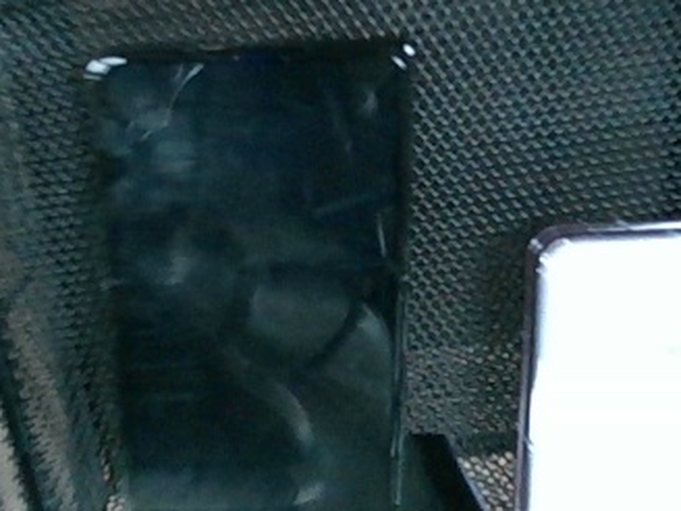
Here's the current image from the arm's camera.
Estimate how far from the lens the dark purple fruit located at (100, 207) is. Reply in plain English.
This photo doesn't show any dark purple fruit.
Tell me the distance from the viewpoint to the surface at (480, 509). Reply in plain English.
From the lens, the surface at (480, 509) is about 13.0 centimeters away.
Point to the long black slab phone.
(254, 366)
